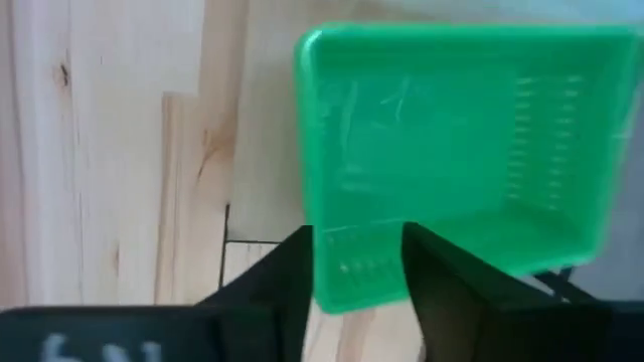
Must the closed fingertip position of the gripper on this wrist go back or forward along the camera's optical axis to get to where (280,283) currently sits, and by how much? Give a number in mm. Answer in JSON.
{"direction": "back", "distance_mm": 42}

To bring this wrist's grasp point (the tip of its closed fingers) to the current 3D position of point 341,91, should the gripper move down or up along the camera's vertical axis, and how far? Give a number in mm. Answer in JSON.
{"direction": "up", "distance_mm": 70}

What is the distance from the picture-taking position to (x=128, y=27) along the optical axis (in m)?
0.194

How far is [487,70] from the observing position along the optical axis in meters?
0.199

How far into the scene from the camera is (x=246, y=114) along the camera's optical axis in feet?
0.603

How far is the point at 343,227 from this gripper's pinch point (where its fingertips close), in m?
0.098

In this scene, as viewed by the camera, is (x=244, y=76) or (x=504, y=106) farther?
(x=504, y=106)

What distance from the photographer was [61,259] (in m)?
0.219

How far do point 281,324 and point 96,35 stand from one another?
213 mm

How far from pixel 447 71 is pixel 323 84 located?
0.250 feet

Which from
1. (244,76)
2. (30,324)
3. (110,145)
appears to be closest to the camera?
(30,324)

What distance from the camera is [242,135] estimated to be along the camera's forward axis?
0.611ft

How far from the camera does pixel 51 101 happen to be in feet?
0.633

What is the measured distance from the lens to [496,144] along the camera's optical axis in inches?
8.49

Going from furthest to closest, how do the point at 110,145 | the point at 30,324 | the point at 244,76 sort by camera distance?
the point at 110,145 → the point at 244,76 → the point at 30,324

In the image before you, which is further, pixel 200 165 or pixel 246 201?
pixel 200 165

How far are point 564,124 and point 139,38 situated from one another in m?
0.259

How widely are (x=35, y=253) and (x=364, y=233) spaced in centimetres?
21.6

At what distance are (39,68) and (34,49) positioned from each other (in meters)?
0.010

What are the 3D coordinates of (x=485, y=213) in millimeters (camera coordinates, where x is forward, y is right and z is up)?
(224, 111, -21)

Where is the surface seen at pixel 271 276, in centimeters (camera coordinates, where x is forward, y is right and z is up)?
(7.0, -1.1, -2.0)

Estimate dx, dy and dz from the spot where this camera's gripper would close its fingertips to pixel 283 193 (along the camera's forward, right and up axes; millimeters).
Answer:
(92, -36, 12)

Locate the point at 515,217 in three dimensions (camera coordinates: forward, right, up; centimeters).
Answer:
(21.6, 12.7, -2.3)

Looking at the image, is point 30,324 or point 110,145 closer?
point 30,324

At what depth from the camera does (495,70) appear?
0.200 meters

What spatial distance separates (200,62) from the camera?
210 millimetres

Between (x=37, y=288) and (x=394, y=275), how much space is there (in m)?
0.237
